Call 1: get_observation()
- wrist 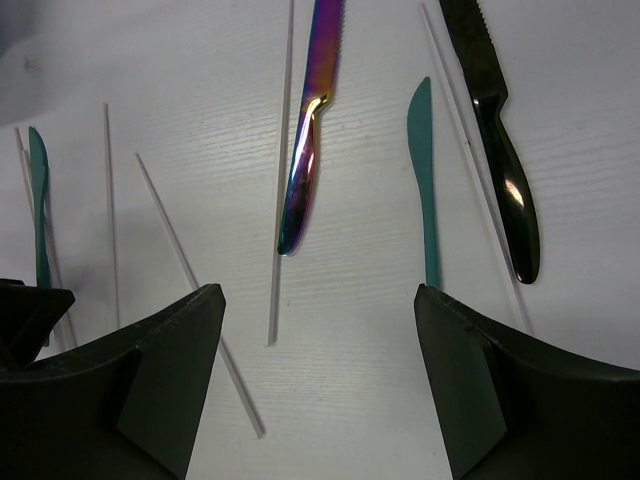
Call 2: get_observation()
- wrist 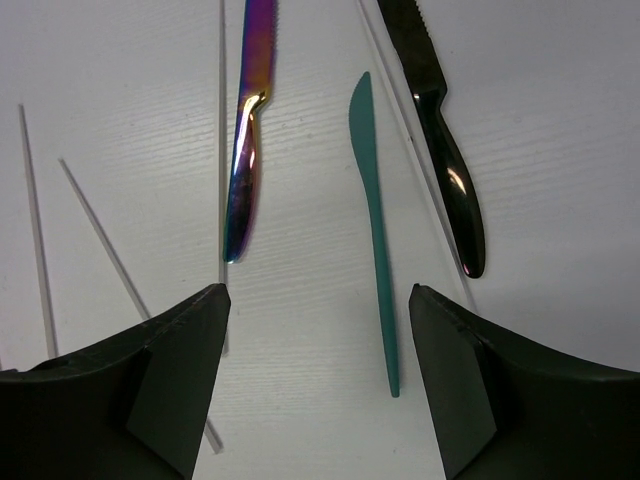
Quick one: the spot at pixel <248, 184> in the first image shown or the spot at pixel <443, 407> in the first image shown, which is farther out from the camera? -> the spot at pixel <248, 184> in the first image shown
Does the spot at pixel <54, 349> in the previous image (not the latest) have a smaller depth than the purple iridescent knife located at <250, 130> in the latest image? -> nope
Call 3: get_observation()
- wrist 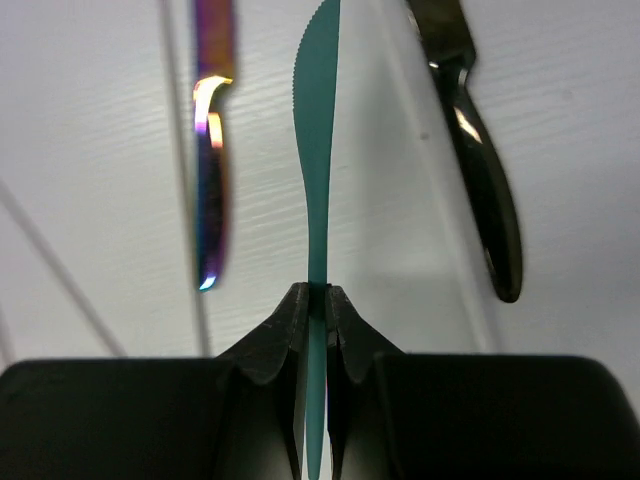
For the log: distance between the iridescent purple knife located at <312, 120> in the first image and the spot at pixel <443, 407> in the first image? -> approximately 187 millimetres
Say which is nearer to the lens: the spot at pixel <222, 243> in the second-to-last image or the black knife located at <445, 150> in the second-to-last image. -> the black knife located at <445, 150> in the second-to-last image
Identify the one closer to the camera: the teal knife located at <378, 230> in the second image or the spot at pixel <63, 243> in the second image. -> the teal knife located at <378, 230> in the second image
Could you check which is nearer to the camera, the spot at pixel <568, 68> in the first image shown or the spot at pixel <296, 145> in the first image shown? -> the spot at pixel <568, 68> in the first image shown
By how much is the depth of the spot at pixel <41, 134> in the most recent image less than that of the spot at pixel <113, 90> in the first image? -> 101 millimetres
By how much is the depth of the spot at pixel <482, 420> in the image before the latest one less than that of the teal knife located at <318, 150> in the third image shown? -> 56 millimetres
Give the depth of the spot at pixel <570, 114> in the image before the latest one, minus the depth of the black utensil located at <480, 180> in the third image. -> 39 millimetres
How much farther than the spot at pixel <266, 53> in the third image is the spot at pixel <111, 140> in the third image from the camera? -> approximately 26 millimetres
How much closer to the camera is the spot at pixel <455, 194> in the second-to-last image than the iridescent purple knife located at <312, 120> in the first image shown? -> 35 millimetres
